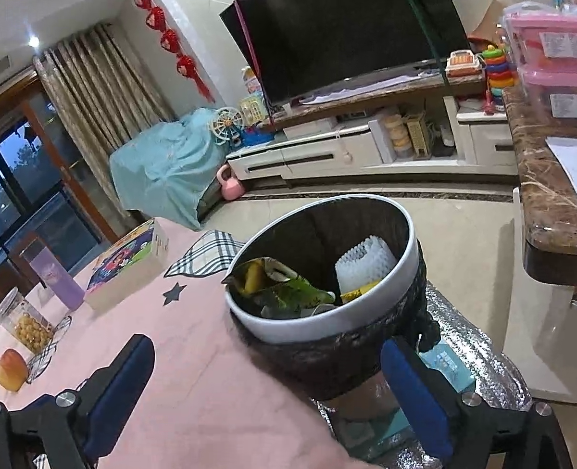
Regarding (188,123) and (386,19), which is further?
(188,123)

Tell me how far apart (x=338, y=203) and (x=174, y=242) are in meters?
0.394

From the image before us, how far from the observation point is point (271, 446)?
16.6 cm

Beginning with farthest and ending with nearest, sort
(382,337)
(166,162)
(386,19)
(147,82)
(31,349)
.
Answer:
(147,82), (166,162), (386,19), (31,349), (382,337)

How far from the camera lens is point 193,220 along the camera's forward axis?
196.4 cm

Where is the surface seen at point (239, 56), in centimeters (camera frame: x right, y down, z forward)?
(-31.2, -124.2, 177.1)

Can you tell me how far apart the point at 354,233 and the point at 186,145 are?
6.320 ft

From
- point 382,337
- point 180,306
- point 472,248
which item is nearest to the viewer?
point 382,337

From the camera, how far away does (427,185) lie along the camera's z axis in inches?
46.86

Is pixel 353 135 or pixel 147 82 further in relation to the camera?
pixel 147 82

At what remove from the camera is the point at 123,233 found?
2.605 meters

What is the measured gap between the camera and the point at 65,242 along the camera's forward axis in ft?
10.334

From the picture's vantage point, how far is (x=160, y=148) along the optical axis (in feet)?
6.824

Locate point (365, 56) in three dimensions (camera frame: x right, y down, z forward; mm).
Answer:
(365, -820, 1155)

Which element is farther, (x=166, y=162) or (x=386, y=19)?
(x=166, y=162)

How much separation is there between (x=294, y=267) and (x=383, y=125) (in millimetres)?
1065

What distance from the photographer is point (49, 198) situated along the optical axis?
9.763 feet

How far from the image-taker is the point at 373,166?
1334 millimetres

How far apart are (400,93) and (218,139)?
1.334 meters

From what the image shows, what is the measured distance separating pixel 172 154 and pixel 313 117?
1141mm

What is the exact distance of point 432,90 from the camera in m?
0.950

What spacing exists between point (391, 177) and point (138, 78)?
8.454 feet

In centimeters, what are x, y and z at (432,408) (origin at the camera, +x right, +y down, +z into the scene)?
(4.4, 5.1, 7.0)
